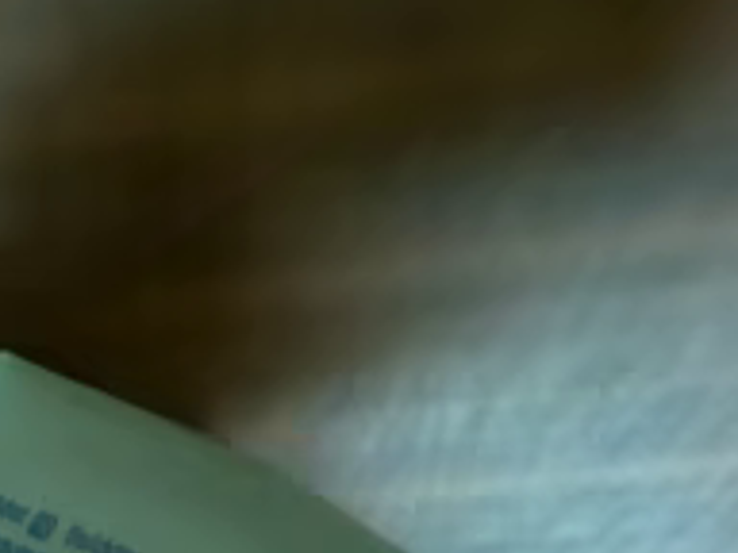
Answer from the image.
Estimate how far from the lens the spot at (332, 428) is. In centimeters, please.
11.1 cm

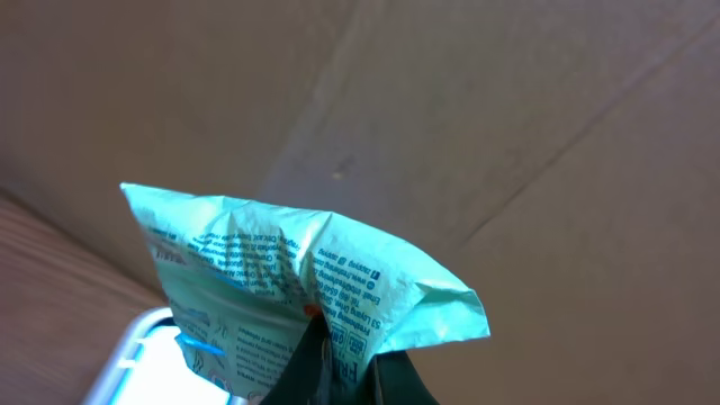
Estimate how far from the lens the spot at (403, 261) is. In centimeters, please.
8.0 cm

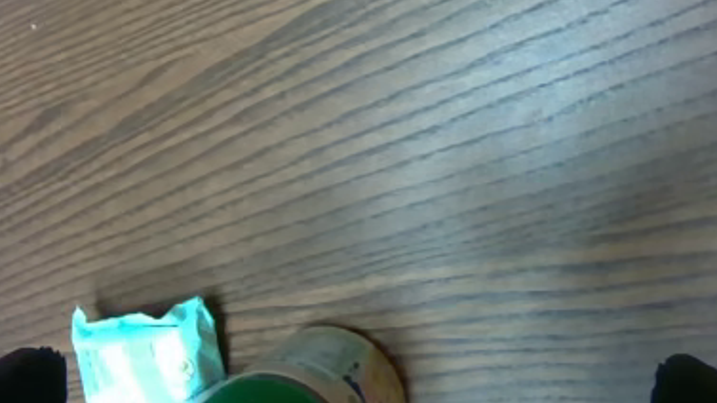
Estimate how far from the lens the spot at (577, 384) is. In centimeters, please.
24.3 cm

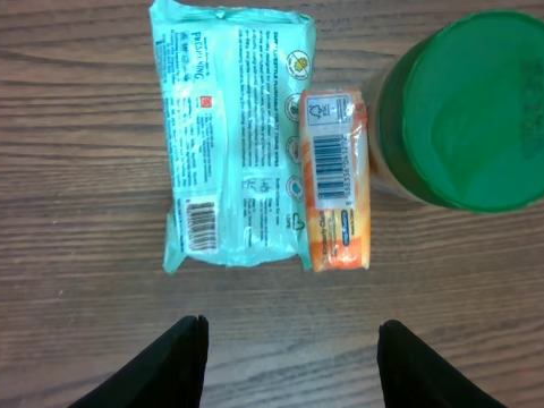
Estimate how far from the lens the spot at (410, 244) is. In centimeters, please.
20.5 cm

